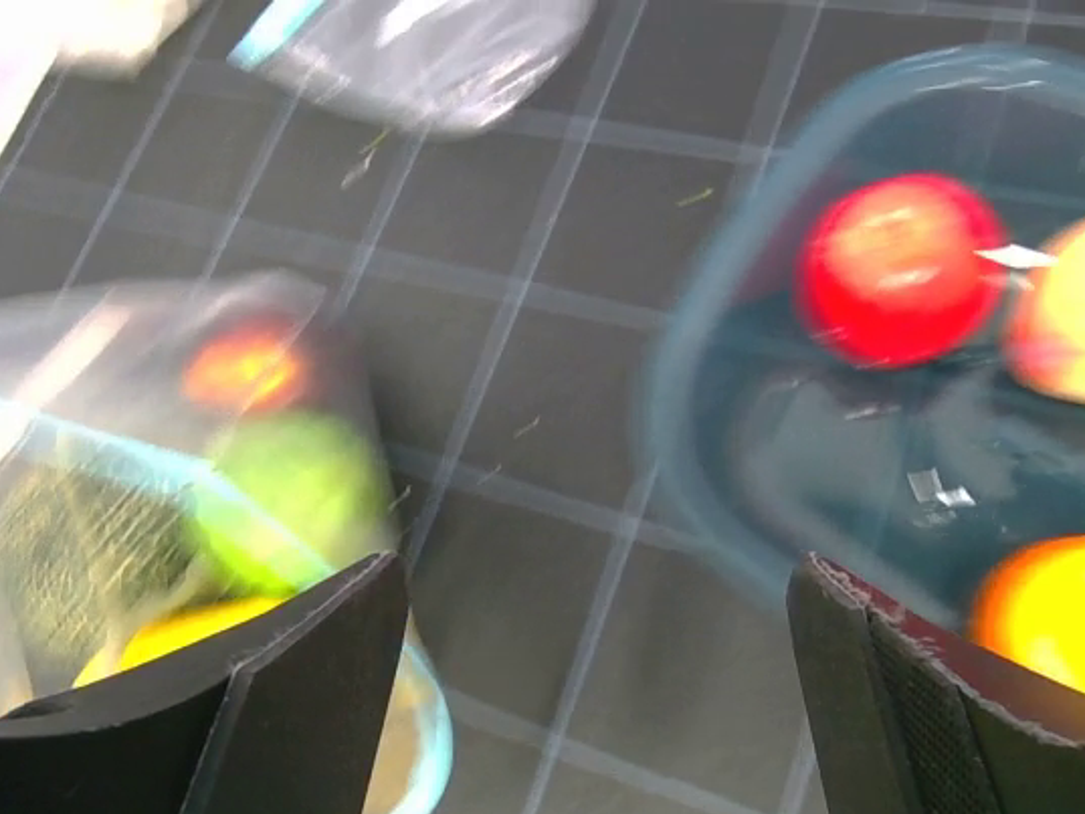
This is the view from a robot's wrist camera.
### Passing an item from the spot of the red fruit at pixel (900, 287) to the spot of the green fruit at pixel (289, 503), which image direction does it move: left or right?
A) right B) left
B

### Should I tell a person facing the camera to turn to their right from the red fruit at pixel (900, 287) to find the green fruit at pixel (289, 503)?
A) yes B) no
A

